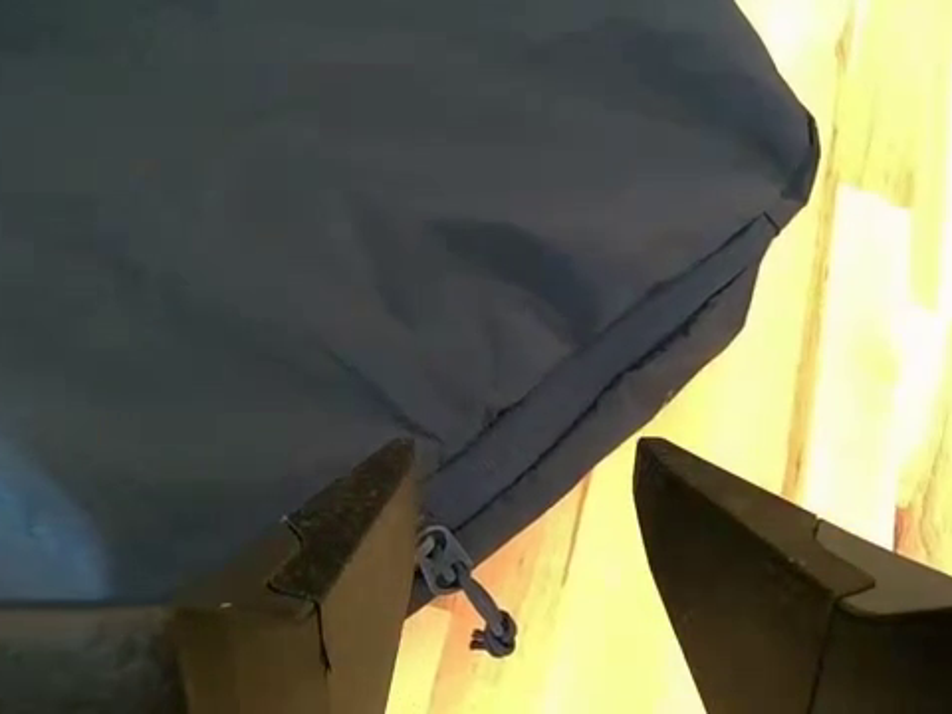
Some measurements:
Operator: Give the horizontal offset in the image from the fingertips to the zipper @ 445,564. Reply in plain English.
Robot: The horizontal offset in the image from the tool tip to the zipper @ 445,564 is 1.8 centimeters to the left.
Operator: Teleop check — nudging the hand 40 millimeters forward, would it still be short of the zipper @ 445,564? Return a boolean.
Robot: False
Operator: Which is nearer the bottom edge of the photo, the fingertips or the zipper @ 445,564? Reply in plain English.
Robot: The zipper @ 445,564 is closer to the bottom edge than the fingertips.
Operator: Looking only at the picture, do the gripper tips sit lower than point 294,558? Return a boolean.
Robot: False.
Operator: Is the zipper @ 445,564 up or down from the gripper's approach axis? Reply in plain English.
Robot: To aim directly at the zipper @ 445,564, the end effector must shift, in its own frame, down.
